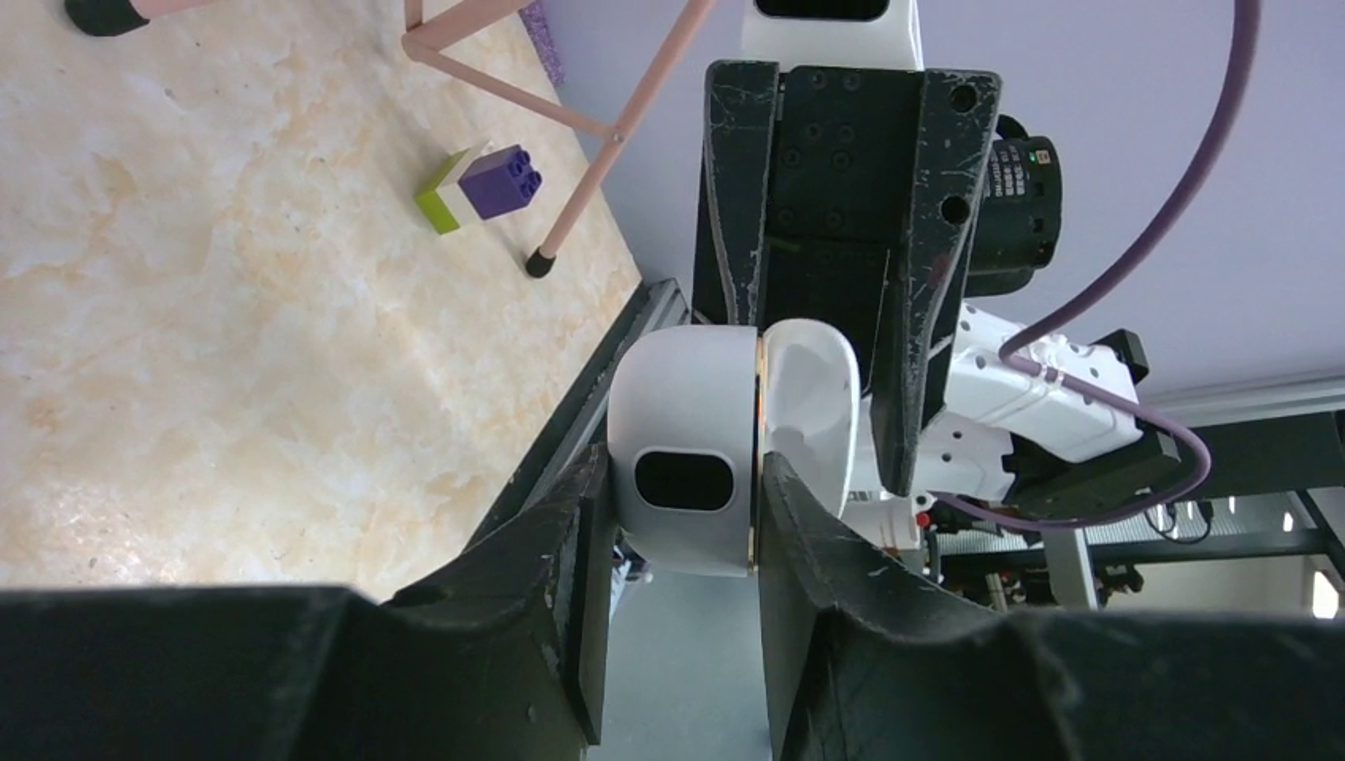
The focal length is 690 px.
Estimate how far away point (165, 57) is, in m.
0.34
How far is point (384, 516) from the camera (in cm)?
41.0
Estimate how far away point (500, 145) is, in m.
0.58
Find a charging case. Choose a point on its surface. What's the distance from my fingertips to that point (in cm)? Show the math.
Where the fingertips would meet: at (683, 469), depth ≈ 14.9 cm
Charging case: at (730, 395), depth ≈ 12.5 cm
Forward = object depth - fingertip depth = 12.5 - 14.9 = -2.4 cm
Right of the fingertips ≈ 0.8 cm
Down from the fingertips ≈ -1.7 cm
Straight-line distance = sqrt(forward^2 + right^2 + down^2) = sqrt((-2.4)^2 + 0.8^2 + (-1.7)^2) = 3.0 cm
